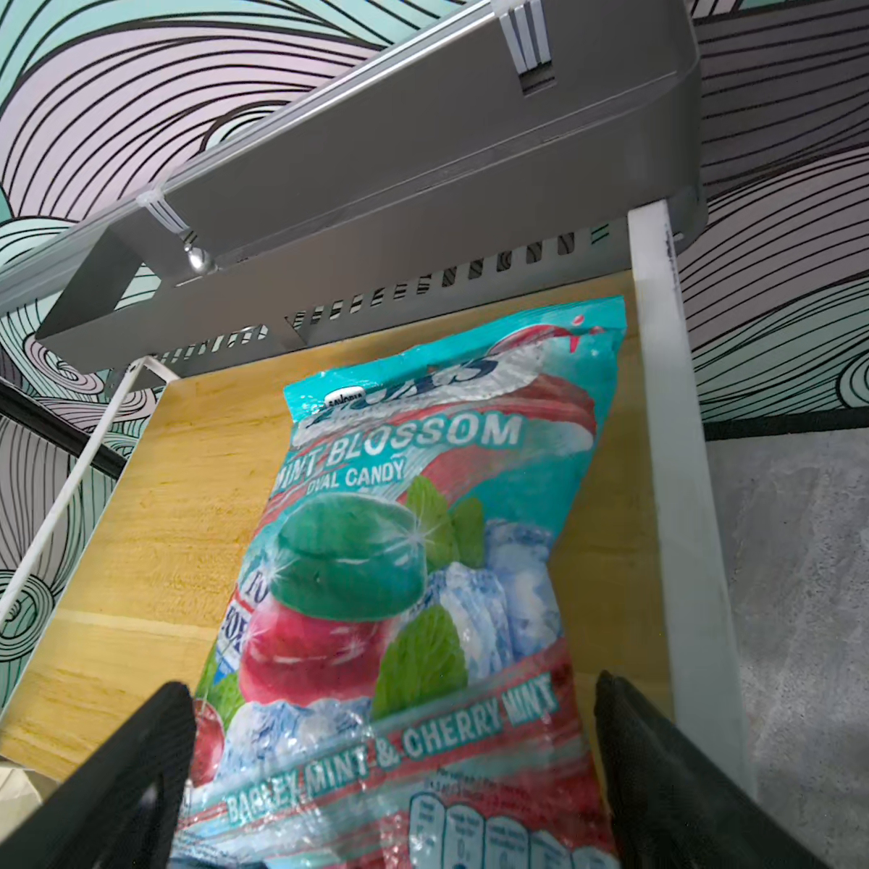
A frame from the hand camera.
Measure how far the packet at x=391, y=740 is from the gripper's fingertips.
0.5 in
